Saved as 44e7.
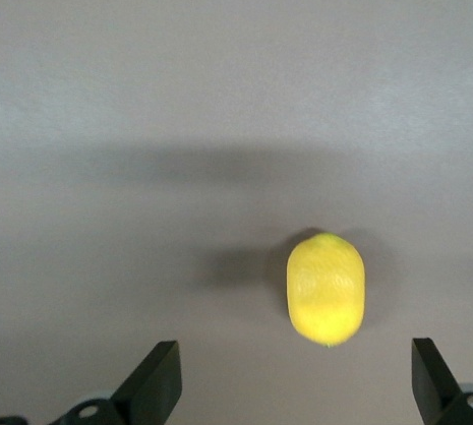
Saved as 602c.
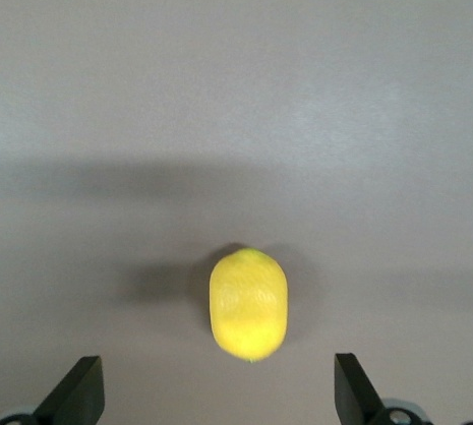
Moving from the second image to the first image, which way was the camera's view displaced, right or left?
left
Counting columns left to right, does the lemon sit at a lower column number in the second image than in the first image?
yes
